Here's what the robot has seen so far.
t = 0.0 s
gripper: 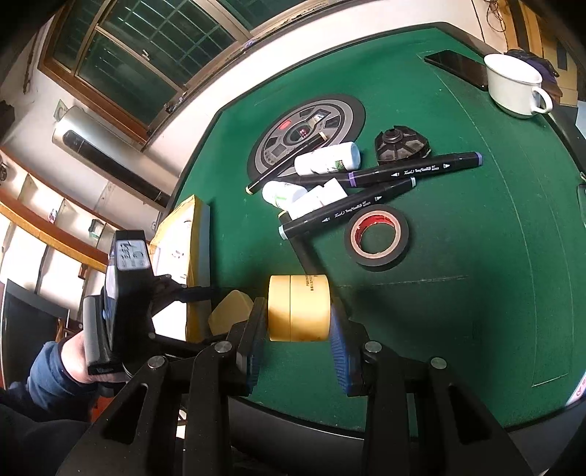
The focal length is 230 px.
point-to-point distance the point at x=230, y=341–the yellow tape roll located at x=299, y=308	0.035 metres
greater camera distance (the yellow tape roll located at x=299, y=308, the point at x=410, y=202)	the point at x=410, y=202
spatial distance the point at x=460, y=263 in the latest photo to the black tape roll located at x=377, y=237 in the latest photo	0.080 metres
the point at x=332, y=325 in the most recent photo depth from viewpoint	0.099 metres
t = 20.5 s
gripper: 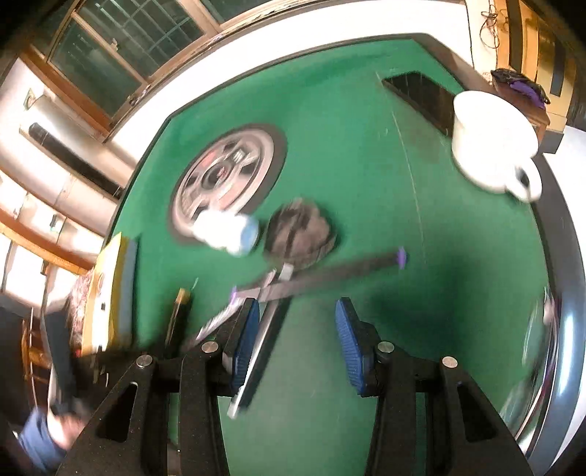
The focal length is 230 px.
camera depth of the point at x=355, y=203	0.195 metres
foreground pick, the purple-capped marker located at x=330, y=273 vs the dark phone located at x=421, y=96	the purple-capped marker
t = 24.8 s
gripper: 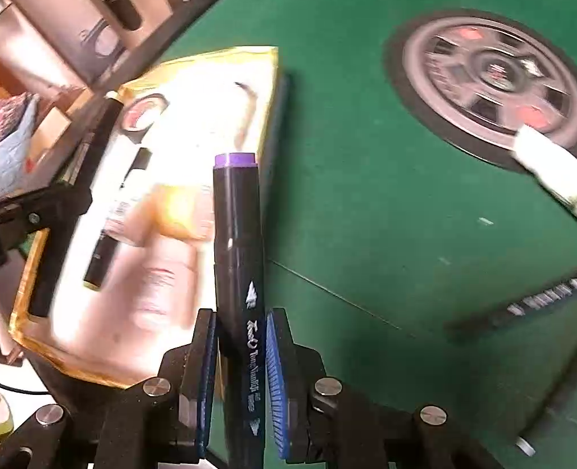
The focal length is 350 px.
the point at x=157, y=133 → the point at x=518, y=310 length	0.307 metres
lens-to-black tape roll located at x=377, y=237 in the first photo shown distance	0.195 metres
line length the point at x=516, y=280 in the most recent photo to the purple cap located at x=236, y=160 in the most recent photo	0.185 metres
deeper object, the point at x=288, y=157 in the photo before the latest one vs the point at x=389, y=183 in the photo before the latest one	the point at x=288, y=157 in the photo before the latest one
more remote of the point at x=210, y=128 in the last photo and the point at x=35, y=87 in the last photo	the point at x=35, y=87 in the last photo
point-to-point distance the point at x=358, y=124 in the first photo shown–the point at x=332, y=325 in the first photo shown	0.277 metres
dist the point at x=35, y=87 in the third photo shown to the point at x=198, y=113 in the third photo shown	1.801 metres
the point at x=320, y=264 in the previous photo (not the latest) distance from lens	0.186 metres
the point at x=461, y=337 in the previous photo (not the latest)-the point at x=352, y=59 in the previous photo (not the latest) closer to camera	the point at x=461, y=337 in the previous photo (not the latest)
